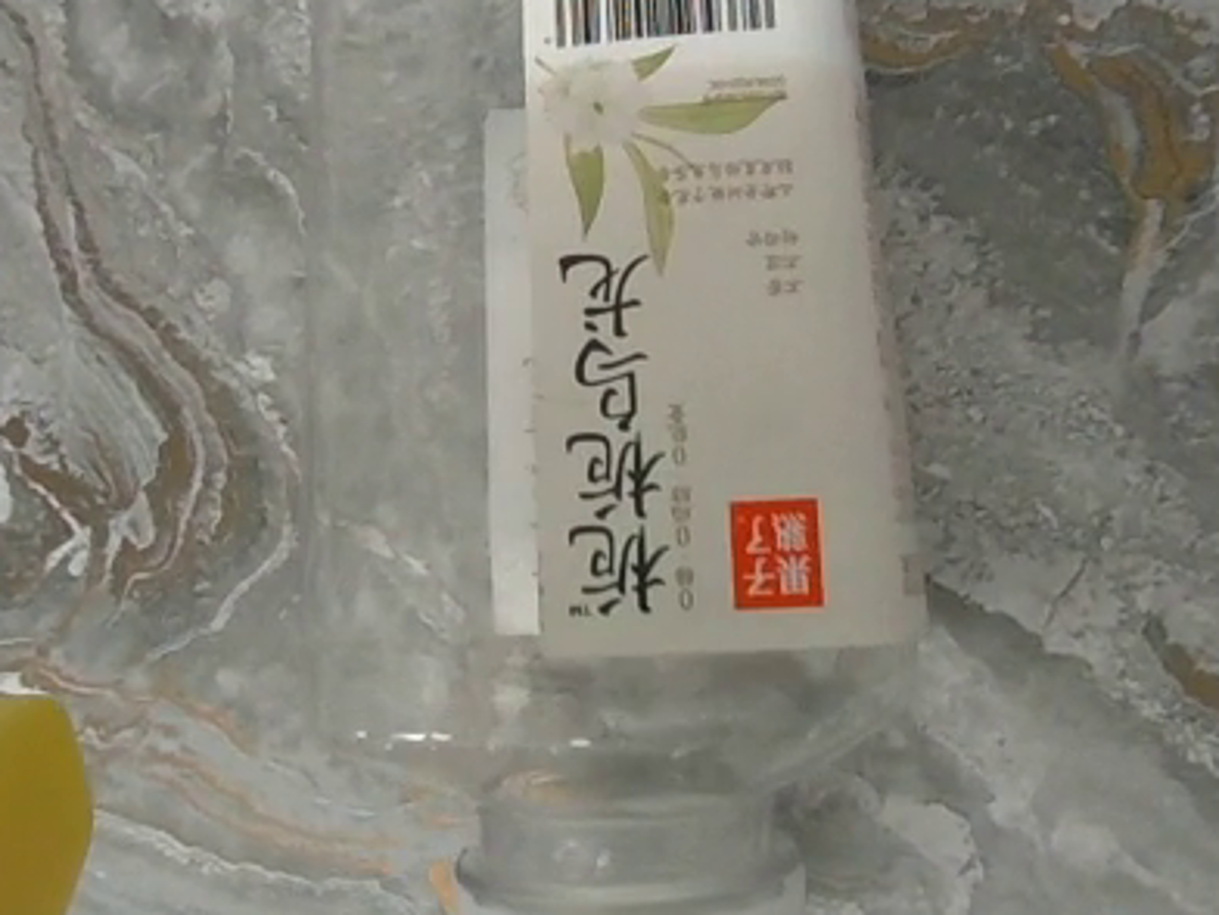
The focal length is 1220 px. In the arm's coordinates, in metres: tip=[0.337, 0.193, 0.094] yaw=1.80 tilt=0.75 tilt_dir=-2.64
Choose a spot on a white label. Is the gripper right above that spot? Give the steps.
White label: at (723, 483)
Where the gripper would land: (750, 713)
Error right in the image ≈ -0.002 m
Error up in the image ≈ 0.023 m
Image right, in the arm's axes = (cos(yaw), sin(yaw)) = (cos(1.80), sin(1.80)) = (-0.227, 0.974)
Image up, in the arm's axes = (-sin(yaw), cos(yaw)) = (-0.974, -0.227)
Move = error right · image right + error up · image up = -0.002 · (-0.227, 0.974) + 0.023 · (-0.974, -0.227) = (-0.022, -0.007) m
Goal = tip + move = (0.337, 0.193) + (-0.022, -0.007) = (0.315, 0.186) m
Length of the move = √((-0.022)² + (-0.007)²) = 0.023 m
Lined up (within 0.02 m)? 0.023 ≥ 0.02, so no
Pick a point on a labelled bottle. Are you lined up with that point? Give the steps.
Labelled bottle: at (617, 595)
Where the gripper would land: (750, 713)
Error right in the image ≈ -0.013 m
Error up in the image ≈ 0.012 m
Image right, in the arm's axes = (cos(yaw), sin(yaw)) = (cos(1.80), sin(1.80)) = (-0.227, 0.974)
Image up, in the arm's axes = (-sin(yaw), cos(yaw)) = (-0.974, -0.227)
Move = error right · image right + error up · image up = -0.013 · (-0.227, 0.974) + 0.012 · (-0.974, -0.227) = (-0.009, -0.015) m
Goal = tip + move = (0.337, 0.193) + (-0.009, -0.015) = (0.328, 0.178) m
Length of the move = √((-0.009)² + (-0.015)²) = 0.017 m
Lined up (within 0.02 m)? 0.017 < 0.02, so yes
